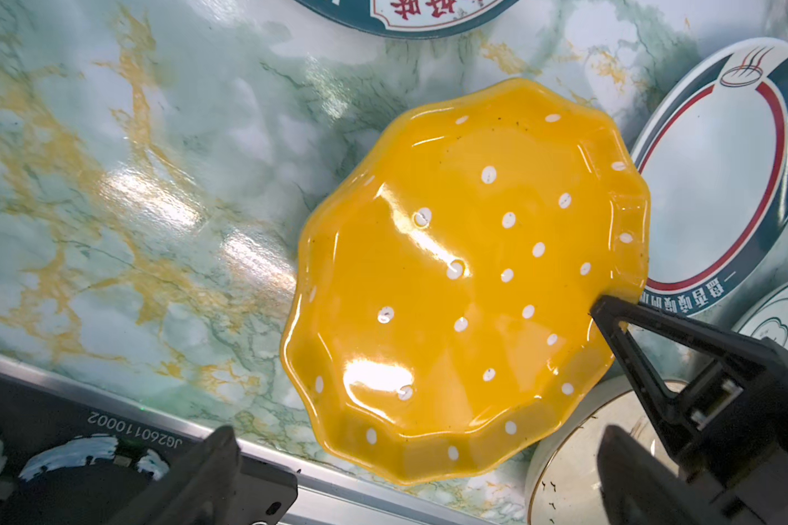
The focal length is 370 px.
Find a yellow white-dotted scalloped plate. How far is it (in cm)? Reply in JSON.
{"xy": [465, 249], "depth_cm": 19.3}
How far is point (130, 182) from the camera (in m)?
0.16
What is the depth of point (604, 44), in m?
0.21
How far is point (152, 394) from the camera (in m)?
0.19
